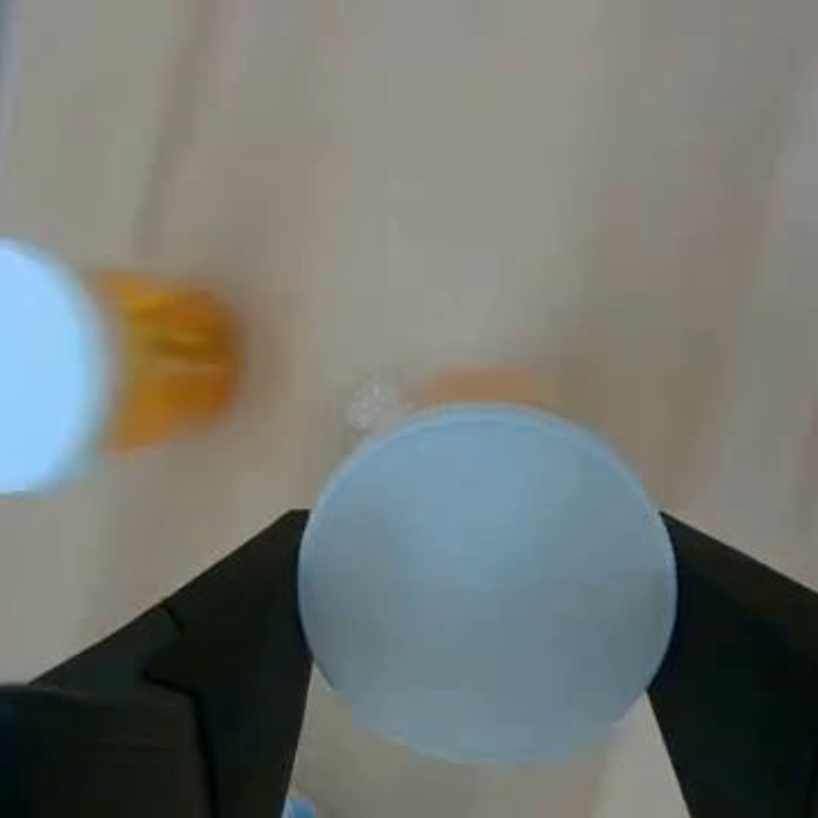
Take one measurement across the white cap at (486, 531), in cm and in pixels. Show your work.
Actual span ≈ 4.5 cm
Endpoints: (486, 401), (486, 762)
Span in pixels = 762 - 401 = 361 px
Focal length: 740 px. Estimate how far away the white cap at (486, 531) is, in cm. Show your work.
Distance = focal length · actual span / span in pixels = 740 · 4.5 / 361 = 9.2 cm
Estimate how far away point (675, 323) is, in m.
0.30
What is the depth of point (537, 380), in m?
0.32
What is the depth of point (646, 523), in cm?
8.6
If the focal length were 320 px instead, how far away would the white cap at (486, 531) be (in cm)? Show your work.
Distance = focal length · actual span / span in pixels = 320 · 4.5 / 361 = 4.0 cm
